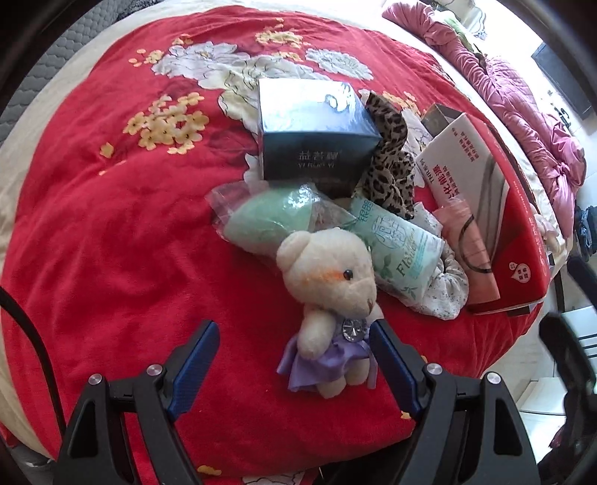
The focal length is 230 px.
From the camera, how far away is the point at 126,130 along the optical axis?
15.5cm

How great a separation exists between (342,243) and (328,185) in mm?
71

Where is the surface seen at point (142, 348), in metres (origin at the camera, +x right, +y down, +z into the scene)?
(-0.101, 0.057, 0.117)

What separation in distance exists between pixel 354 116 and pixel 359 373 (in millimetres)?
164

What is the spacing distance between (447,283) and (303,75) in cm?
28.4

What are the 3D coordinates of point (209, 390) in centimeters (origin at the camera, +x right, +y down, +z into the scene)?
(-5.3, 7.9, 11.7)

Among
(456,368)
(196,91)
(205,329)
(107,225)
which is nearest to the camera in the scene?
(205,329)

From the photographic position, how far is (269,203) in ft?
0.416

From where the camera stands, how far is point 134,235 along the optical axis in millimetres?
132

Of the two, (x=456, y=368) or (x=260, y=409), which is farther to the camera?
(x=456, y=368)

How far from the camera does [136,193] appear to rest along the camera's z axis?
137 millimetres

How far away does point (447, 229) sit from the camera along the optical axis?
16.9 centimetres

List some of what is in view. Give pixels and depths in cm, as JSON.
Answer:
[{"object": "bear", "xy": [330, 297], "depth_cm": 10.5}, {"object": "green pouch", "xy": [268, 220], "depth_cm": 12.3}, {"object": "red blanket", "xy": [112, 243], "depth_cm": 12.4}]

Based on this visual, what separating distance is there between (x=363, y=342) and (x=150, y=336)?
0.131 metres

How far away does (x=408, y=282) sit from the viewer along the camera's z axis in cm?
13.4

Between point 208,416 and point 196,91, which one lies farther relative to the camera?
point 196,91

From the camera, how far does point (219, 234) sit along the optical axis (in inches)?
5.63

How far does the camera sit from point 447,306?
14.1cm
